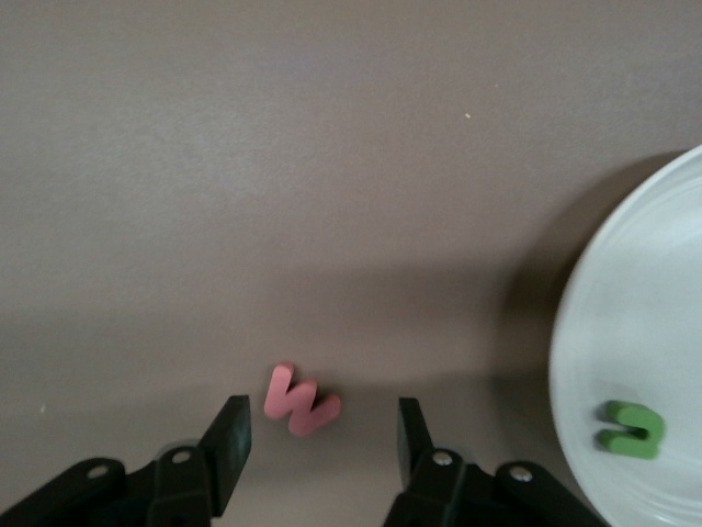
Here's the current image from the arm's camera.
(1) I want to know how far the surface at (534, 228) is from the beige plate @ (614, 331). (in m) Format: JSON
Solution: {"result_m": 0.059}
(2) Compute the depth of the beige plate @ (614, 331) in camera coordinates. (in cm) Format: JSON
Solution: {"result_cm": 19.1}
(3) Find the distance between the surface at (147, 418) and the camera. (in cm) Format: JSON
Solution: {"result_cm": 20.3}
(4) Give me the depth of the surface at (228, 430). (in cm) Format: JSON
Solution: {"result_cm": 13.3}
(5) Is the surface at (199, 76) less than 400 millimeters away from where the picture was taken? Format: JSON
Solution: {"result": true}
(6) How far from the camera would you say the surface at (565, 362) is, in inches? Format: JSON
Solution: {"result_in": 7.0}
